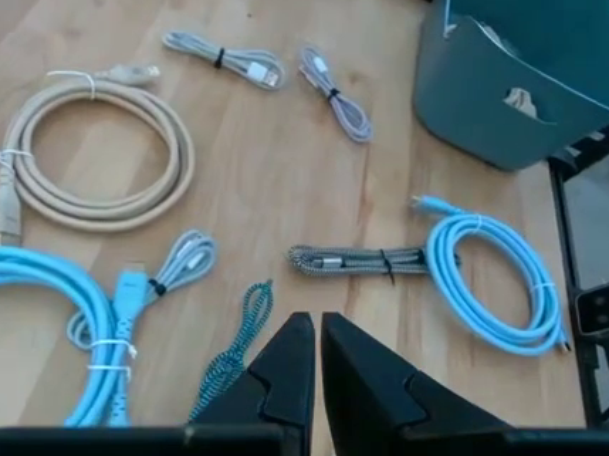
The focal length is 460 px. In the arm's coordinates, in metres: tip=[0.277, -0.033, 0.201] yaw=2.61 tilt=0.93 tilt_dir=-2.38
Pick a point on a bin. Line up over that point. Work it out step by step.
Bin: at (481, 50)
Spot straight below the gripper: (172, 444)
Error right in the image ≈ 0.216 m
Error up in the image ≈ 0.313 m
Image right, in the arm's axes = (cos(yaw), sin(yaw)) = (cos(2.61), sin(2.61)) = (-0.862, 0.507)
Image up, in the arm's axes = (-sin(yaw), cos(yaw)) = (-0.507, -0.862)
Move = error right × image right + error up × image up = 0.216 × (-0.862, 0.507) + 0.313 × (-0.507, -0.862) = (-0.345, -0.160) m
New position = tip + move = (0.277, -0.033) + (-0.345, -0.160) = (-0.068, -0.193) m
Distance to move = √((-0.345)² + (-0.160)²) = 0.380 m
Lined up to begin with (within 0.02 m)? 0.380 ≥ 0.02, so no
